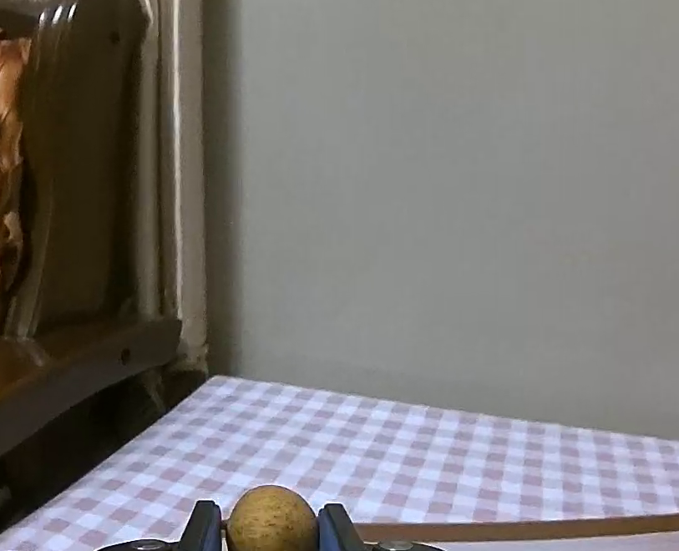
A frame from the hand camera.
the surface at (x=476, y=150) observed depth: 0.553 m
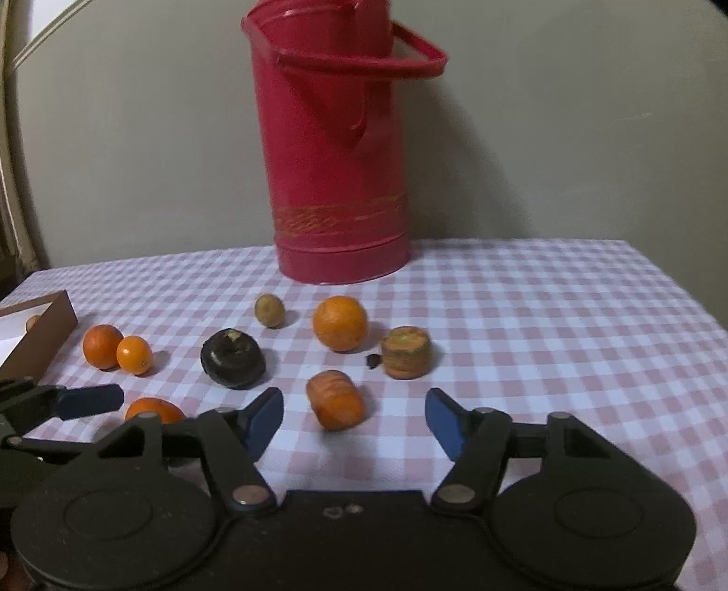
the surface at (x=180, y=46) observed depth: 0.367 m
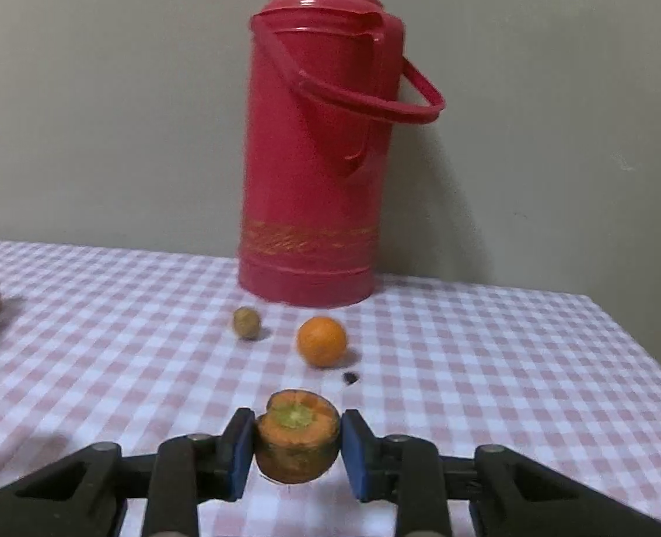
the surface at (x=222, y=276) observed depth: 0.482 m
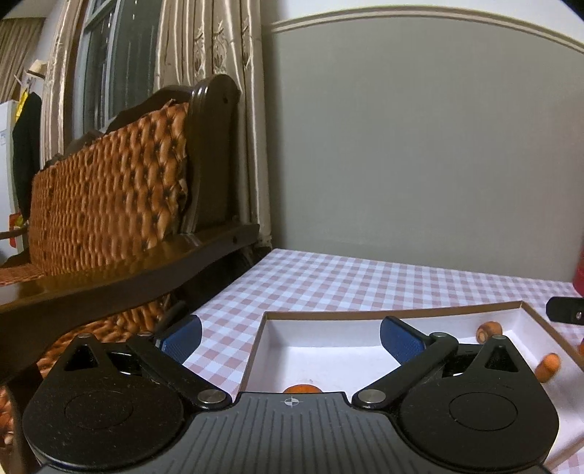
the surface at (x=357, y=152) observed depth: 0.525 m
